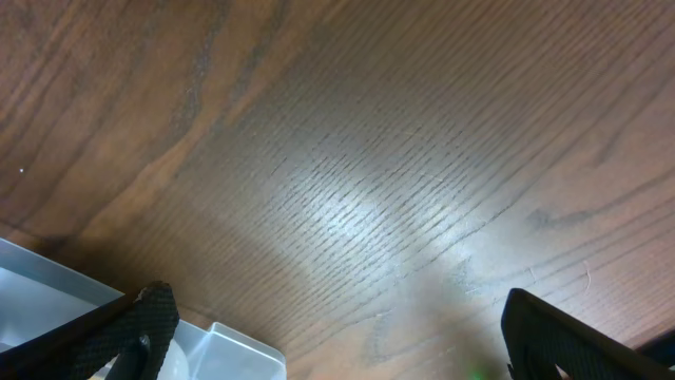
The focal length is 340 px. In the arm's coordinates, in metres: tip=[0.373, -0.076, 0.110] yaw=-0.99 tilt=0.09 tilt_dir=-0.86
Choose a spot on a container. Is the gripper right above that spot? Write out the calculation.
Container: pixel (47, 287)
Going straight down, the gripper lands at: (318, 165)
Error right in the image ≈ -0.184 m
Error up in the image ≈ -0.084 m
Image right, in the arm's axes = (cos(yaw), sin(yaw)) = (cos(-0.99), sin(-0.99)) = (0.549, -0.836)
Image up, in the arm's axes = (-sin(yaw), cos(yaw)) = (0.836, 0.549)
Move = error right × image right + error up × image up = -0.184 × (0.549, -0.836) + (-0.084) × (0.836, 0.549) = (-0.171, 0.108) m
New position = tip + move = (0.373, -0.076) + (-0.171, 0.108) = (0.202, 0.032) m
Length of the move = √((-0.171)² + 0.108²) = 0.202 m
Lined up (within 0.02 m)? 0.202 ≥ 0.02, so no
